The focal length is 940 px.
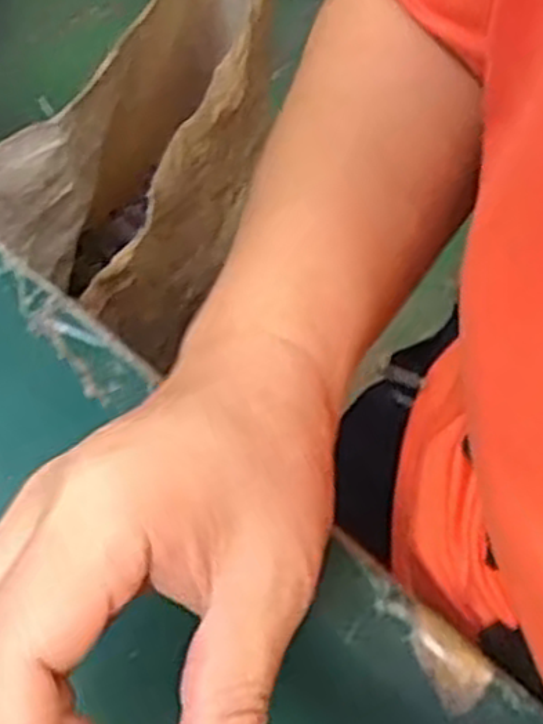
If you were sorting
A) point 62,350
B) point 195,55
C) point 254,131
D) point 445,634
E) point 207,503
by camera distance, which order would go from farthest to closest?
1. point 195,55
2. point 254,131
3. point 62,350
4. point 445,634
5. point 207,503

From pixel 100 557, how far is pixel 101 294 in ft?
0.893

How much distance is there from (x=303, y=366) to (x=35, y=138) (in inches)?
11.99

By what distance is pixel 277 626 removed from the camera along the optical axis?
0.225 m

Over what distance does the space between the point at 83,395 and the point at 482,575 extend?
150 millimetres

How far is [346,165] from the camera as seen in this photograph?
29.5cm

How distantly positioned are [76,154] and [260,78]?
4.77 inches

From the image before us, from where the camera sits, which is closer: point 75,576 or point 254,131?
point 75,576

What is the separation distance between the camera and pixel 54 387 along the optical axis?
33.9 cm

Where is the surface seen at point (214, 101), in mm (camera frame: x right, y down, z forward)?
(-31, -143, 503)

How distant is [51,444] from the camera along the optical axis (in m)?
0.333

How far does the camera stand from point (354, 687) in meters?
0.305

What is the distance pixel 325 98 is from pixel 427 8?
44mm

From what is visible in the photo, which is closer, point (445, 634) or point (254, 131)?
point (445, 634)

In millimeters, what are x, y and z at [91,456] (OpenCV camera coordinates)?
(-41, 21, 213)

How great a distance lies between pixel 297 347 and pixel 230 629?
74 millimetres

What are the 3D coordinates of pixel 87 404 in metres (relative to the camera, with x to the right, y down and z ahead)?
(-0.066, 0.015, 0.338)

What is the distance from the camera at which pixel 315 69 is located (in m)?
0.325

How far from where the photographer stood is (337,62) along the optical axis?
0.321m

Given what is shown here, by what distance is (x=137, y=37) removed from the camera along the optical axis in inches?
20.94

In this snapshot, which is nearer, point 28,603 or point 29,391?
point 28,603

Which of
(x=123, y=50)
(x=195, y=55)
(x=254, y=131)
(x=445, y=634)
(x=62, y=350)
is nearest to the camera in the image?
(x=445, y=634)

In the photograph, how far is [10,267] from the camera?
36.0cm
